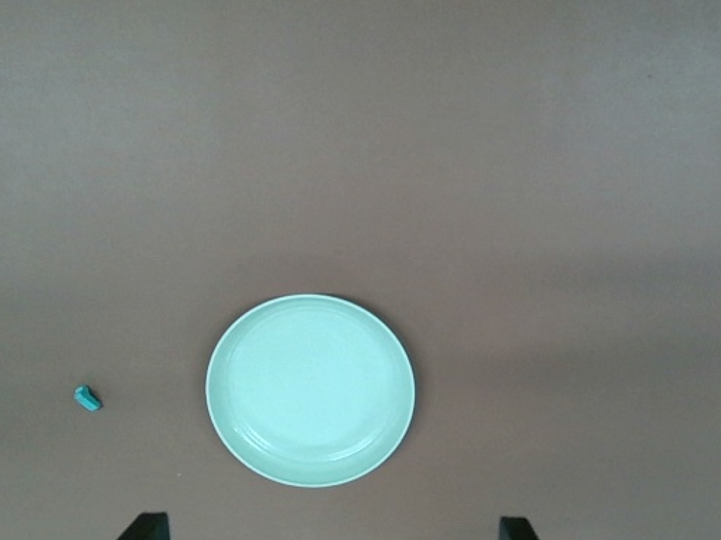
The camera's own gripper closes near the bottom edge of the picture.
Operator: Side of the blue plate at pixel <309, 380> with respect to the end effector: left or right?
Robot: left
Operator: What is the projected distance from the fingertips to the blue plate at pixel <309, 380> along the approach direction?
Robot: 15.2 in
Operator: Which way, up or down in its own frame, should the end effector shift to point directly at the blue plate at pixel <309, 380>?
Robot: down
